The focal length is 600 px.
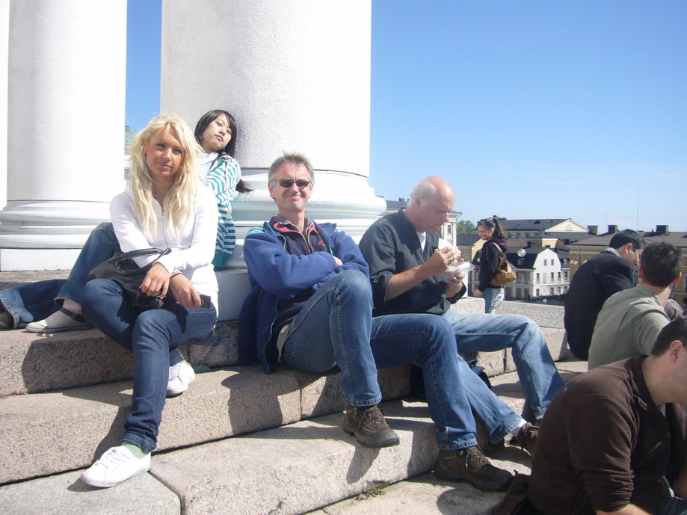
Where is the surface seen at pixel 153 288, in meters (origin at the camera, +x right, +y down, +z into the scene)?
(-0.91, 0.15, 2.85)

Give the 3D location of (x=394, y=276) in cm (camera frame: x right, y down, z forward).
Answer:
(32, 12, 378)

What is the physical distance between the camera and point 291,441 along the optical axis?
9.67 ft

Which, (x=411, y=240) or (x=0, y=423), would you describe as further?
(x=411, y=240)

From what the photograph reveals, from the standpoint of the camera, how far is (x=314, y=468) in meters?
2.71

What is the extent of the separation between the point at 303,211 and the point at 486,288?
5205mm

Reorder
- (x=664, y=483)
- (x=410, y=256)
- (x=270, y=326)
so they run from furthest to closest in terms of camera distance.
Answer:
(x=410, y=256)
(x=270, y=326)
(x=664, y=483)

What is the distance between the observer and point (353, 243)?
12.6 feet

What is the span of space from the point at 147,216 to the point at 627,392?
2.46 metres

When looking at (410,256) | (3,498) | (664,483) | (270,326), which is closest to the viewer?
(3,498)

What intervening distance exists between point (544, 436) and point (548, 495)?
0.26 metres

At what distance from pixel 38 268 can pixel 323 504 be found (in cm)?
508

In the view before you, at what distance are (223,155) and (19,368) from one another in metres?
1.78

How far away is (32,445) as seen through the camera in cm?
245

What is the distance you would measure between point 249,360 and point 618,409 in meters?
2.00

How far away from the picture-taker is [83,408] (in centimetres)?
264

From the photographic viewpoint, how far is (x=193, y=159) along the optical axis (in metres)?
3.33

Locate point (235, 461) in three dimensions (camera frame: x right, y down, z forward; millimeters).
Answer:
(-478, 905, 2657)

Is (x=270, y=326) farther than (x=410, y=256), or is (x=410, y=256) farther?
(x=410, y=256)

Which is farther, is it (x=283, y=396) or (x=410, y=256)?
(x=410, y=256)

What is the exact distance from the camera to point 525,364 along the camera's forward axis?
3765mm

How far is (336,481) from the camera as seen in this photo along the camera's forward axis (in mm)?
2788

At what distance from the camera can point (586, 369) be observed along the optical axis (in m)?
5.17
